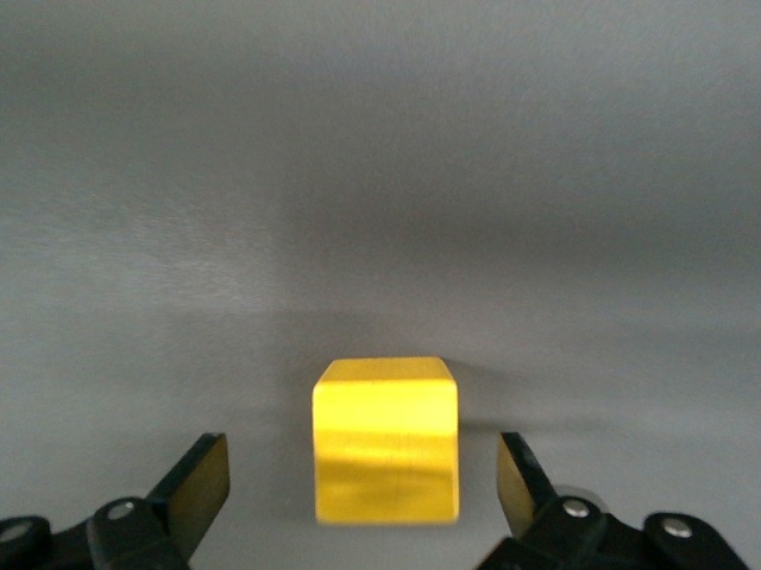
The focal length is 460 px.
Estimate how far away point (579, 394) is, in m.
0.194
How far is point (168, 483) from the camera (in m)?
0.120
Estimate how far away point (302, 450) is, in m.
0.196
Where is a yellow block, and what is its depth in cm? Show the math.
Location: (384, 412)
Edges: (314, 440), (457, 440)
Size in the image = 457 - 314 = 143 px
True size ~ 4.6 cm
Distance from the camera = focal length * true size / size in the image = 460 * 4.6 / 143 = 14.8 cm
